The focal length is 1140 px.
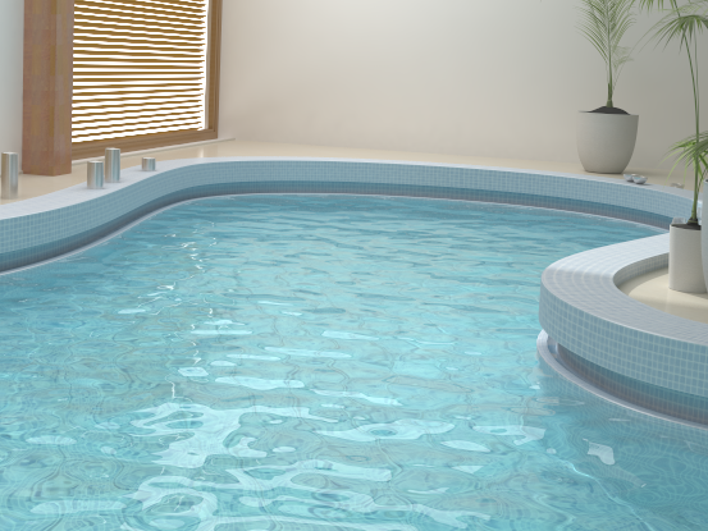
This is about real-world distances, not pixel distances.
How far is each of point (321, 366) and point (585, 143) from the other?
7.66 meters

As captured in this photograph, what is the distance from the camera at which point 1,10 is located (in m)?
8.99

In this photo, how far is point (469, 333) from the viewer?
19.0 feet

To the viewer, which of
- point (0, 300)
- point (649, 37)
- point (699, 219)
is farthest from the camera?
point (649, 37)

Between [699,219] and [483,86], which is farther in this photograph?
[483,86]

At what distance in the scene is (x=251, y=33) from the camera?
13993mm

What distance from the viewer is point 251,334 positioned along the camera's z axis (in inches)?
219

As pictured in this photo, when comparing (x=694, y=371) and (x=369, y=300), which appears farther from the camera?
(x=369, y=300)

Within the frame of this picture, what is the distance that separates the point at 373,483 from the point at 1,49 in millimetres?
6527

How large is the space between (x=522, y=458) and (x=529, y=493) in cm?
32

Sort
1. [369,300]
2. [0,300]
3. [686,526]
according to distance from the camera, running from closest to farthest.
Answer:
[686,526] → [0,300] → [369,300]

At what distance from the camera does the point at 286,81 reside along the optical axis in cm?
1398

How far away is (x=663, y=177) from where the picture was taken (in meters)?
12.0

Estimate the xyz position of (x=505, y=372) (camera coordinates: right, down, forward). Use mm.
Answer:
(675, 478, 5101)

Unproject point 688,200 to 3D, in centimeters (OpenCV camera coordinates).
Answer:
(278, -54, 940)

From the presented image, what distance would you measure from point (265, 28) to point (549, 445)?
10564 millimetres

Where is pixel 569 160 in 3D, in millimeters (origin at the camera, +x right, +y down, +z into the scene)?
(2527, -1234, 13252)

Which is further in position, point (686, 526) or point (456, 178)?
point (456, 178)

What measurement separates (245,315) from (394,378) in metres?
1.29

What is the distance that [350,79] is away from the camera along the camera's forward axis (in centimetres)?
1377

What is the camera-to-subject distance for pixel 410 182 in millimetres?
11291

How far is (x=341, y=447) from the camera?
4.05 meters

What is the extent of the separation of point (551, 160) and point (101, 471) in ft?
33.7
